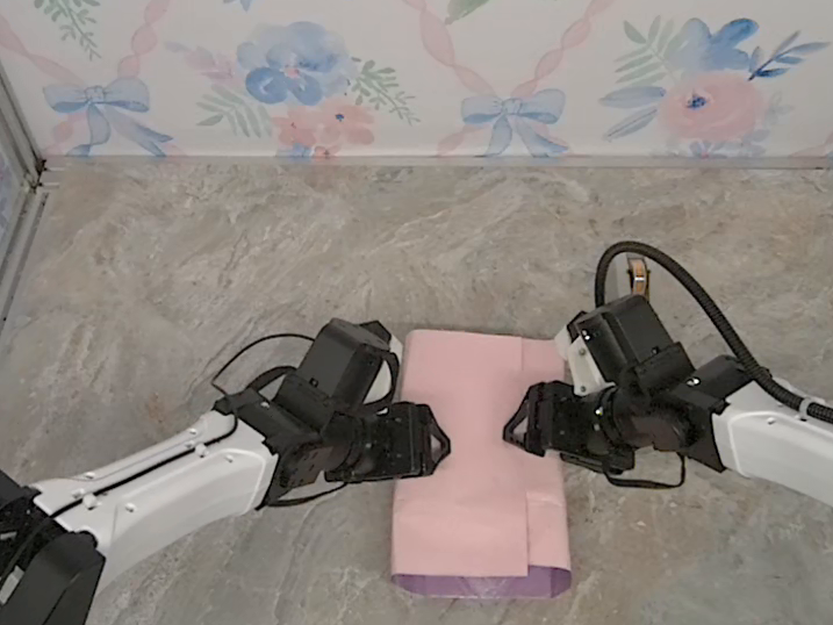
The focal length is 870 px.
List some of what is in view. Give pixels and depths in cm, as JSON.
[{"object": "purple wrapping paper sheet", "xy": [492, 518], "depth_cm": 83.7}, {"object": "black corrugated cable conduit", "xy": [799, 399], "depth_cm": 59.1}]
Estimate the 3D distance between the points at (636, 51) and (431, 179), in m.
0.325
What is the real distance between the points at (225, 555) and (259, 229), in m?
0.443
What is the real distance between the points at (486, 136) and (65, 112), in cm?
59.6
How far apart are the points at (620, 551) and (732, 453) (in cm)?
31.2
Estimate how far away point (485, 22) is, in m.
1.116
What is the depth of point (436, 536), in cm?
82.5
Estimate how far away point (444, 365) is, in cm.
94.6
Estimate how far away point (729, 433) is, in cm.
62.1
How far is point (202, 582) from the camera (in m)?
0.869
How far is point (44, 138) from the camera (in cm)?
126.0
